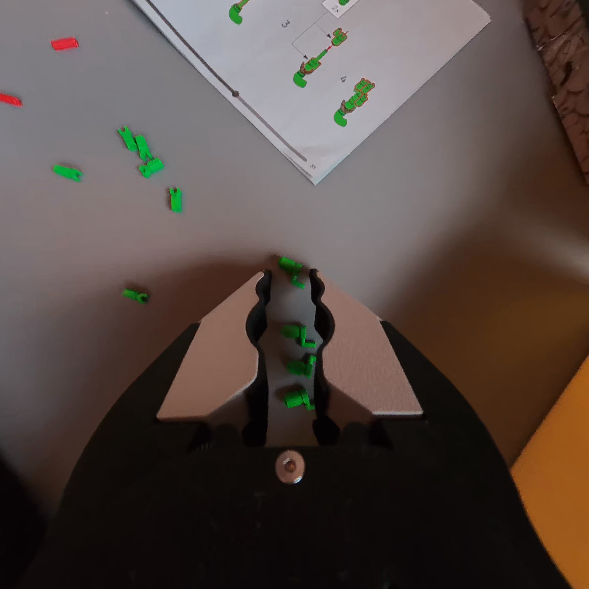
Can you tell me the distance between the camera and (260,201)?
16.2 centimetres

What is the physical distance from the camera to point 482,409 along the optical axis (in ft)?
0.499

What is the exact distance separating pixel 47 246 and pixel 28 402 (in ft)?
0.311

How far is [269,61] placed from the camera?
0.554 ft

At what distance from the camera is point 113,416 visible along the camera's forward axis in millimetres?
63

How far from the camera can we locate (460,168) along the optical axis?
16.6 cm

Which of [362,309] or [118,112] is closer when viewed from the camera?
[362,309]

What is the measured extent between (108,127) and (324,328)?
0.633 ft

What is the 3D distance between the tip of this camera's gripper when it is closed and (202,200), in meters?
0.076

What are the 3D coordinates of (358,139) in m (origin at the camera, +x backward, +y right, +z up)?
(-0.166, 0.043, 0.104)

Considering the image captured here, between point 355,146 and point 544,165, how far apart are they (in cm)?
12.8

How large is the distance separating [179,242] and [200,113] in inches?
3.49

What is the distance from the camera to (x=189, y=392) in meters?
0.069

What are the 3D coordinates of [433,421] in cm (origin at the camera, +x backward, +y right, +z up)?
(-6.2, 3.5, -3.2)

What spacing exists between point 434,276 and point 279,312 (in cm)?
10.3

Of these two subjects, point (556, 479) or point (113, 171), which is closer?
point (556, 479)

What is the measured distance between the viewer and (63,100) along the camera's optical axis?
16.4cm

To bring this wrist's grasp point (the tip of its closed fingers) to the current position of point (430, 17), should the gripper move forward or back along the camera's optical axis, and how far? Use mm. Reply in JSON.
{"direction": "forward", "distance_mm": 21}

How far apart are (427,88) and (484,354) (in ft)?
0.597

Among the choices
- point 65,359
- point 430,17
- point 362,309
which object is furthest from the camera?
point 430,17

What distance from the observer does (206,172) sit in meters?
0.162

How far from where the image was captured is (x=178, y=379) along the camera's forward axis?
0.073 metres

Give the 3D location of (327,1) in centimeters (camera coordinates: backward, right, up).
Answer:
(-17.3, 2.3, 20.5)

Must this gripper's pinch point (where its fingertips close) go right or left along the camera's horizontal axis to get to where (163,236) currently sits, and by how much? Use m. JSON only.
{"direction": "left", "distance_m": 0.082}

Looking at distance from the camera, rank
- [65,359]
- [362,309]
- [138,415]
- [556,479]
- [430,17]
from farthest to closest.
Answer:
[430,17] → [65,359] → [556,479] → [362,309] → [138,415]

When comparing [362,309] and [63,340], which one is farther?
[63,340]

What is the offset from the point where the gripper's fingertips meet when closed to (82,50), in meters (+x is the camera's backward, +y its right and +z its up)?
(-0.014, -0.142, 0.152)
